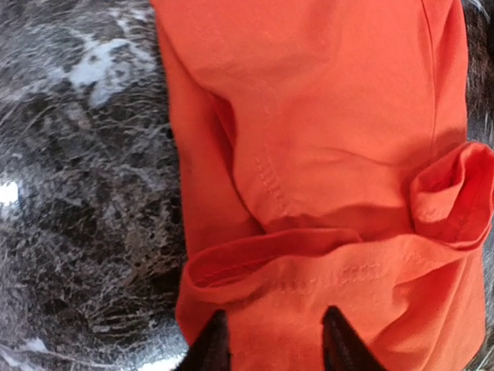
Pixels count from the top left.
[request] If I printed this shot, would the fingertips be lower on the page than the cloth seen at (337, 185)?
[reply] Yep.
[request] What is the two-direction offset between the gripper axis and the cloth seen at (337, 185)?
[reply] You'd move 2.6 centimeters right and 2.6 centimeters up.
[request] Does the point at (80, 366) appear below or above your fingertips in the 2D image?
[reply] In the 2D image, the point at (80, 366) is below the fingertips.
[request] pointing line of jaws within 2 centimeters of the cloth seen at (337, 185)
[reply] Nope.
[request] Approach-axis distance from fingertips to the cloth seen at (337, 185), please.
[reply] It's 4.9 centimeters.
